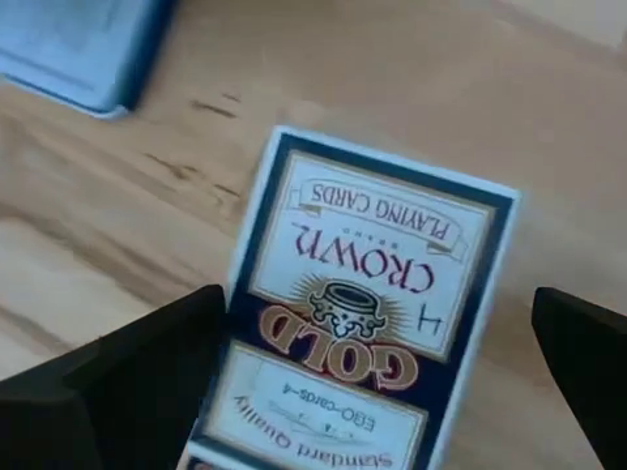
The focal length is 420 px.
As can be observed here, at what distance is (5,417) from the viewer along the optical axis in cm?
4.6

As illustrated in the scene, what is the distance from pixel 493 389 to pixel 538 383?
0.039 feet

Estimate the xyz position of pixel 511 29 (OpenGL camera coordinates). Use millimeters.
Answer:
(54, 56, -111)

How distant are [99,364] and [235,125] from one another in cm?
8.2

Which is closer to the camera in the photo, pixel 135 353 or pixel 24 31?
pixel 135 353

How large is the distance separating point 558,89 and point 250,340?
103 millimetres

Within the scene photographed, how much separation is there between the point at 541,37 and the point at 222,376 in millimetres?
120

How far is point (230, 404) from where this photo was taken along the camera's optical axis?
101 mm

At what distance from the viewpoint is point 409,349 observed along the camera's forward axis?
0.093 meters

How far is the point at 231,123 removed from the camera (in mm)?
129

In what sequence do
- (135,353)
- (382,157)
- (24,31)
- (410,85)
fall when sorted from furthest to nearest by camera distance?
(24,31), (410,85), (382,157), (135,353)

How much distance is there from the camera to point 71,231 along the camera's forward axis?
0.458ft

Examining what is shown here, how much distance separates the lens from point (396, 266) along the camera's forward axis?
9.4 centimetres

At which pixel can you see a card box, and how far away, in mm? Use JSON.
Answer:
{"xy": [352, 341], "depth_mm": 95}

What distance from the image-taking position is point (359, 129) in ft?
0.394

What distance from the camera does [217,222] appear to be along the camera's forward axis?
5.09 inches

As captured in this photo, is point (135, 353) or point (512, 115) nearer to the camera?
point (135, 353)

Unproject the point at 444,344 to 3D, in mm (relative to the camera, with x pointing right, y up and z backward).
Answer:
(29, -24, -91)
